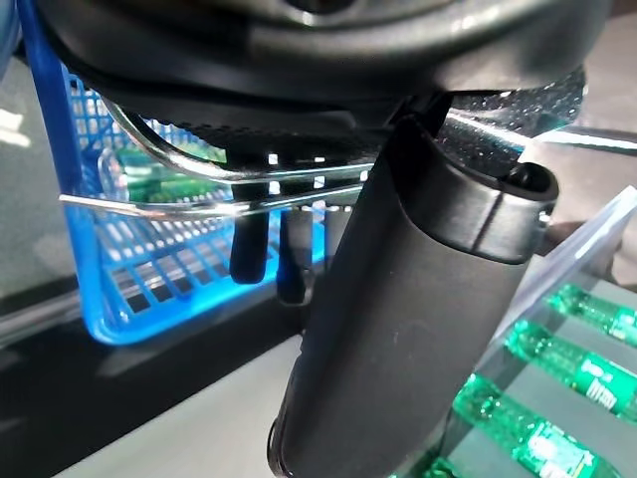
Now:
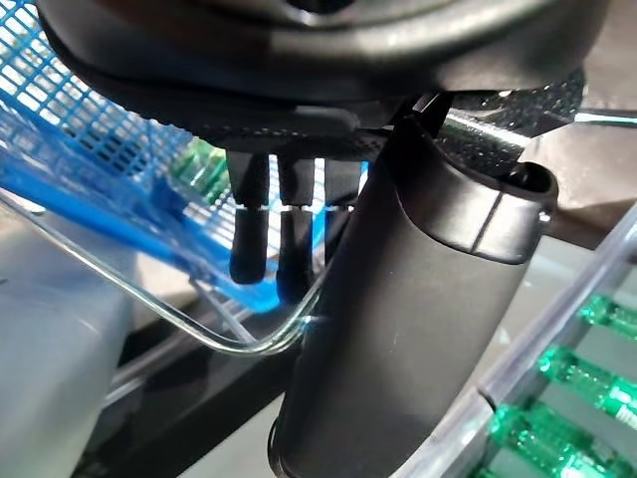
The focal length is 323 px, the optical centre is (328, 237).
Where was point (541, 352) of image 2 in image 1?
[508, 326]
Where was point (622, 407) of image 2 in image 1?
[594, 382]
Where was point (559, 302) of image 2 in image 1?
[531, 280]
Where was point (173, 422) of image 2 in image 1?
[89, 379]
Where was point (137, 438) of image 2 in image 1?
[39, 390]
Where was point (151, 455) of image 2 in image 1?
[54, 416]
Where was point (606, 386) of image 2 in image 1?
[578, 359]
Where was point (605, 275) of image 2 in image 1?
[574, 263]
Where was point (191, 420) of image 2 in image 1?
[112, 382]
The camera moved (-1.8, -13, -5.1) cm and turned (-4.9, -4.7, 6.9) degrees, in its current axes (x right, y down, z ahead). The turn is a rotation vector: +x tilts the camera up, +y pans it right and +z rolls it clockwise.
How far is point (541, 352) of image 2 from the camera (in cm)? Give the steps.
In image 1: (508, 326)
Lens distortion: small
Without the rotation = (508, 326) rotated by (4.9, 4.7, -6.9) degrees = (549, 276)
Shift in y = 276 - 352 = -76 px
Pixels from centre = 276 - 237 = 39 px
Depth = (focal length * move down - pixels from centre * move ahead) / shift = (323 * (-13) - 39 * (-5.1)) / (-76) = (-4199 - (-198.9)) / (-76) = -4000.1 / (-76) = 52.6 cm
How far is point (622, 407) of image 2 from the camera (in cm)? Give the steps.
In image 1: (594, 382)
Lens distortion: small
Without the rotation = (594, 382) rotated by (4.9, 4.7, -6.9) degrees = (647, 324)
Shift in y = 324 - 407 = -83 px
Pixels from centre = 324 - 237 = 87 px
Depth = (focal length * move down - pixels from centre * move ahead) / shift = (323 * (-13) - 87 * (-5.1)) / (-83) = (-4199 - (-443.7)) / (-83) = -3755.3 / (-83) = 45.2 cm
